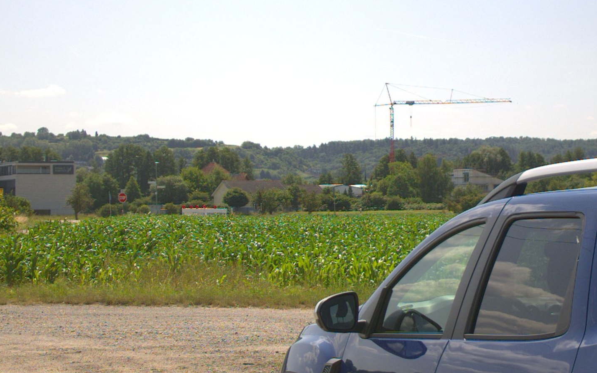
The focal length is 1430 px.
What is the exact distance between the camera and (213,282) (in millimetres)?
22205

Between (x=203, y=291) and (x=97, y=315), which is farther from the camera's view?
(x=203, y=291)

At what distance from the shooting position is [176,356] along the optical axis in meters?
14.5

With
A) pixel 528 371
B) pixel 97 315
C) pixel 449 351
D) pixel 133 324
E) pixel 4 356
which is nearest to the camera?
pixel 528 371

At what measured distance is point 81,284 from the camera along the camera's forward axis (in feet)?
74.6

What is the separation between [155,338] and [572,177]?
1217cm

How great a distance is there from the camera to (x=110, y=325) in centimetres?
1792

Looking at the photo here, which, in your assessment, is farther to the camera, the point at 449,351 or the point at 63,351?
the point at 63,351

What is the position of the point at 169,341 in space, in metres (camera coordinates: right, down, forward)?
(-1.44, 1.72, 15.95)

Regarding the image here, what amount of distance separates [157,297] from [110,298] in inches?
31.9

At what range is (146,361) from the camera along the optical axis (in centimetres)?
1401

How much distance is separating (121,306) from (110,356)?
20.5ft

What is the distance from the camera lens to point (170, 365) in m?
13.6

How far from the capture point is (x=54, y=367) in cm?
1356

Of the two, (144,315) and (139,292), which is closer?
(144,315)

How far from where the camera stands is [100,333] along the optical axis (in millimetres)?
16975

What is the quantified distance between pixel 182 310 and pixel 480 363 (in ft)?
50.7

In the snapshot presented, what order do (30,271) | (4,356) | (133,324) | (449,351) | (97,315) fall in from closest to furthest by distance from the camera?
(449,351)
(4,356)
(133,324)
(97,315)
(30,271)

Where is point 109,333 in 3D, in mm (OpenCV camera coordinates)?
(-2229, 1724, 16914)

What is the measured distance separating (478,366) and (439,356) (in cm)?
33

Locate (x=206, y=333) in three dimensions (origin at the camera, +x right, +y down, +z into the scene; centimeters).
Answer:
(-108, 171, 1684)

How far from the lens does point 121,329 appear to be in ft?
56.9

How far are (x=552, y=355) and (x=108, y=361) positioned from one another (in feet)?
33.6
